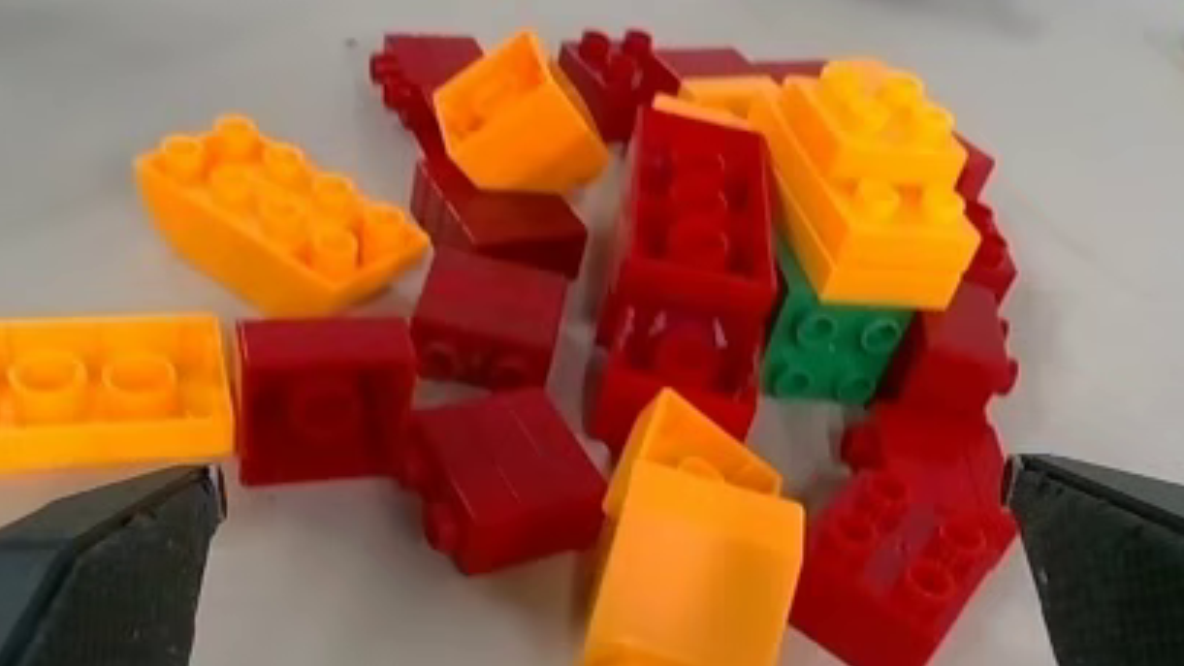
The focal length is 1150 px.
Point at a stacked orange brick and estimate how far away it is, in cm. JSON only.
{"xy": [877, 193], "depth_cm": 22.9}
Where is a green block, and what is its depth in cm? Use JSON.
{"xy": [836, 344], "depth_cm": 24.8}
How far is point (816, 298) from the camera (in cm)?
23.8
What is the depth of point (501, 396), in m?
0.214
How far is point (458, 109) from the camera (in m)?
0.264
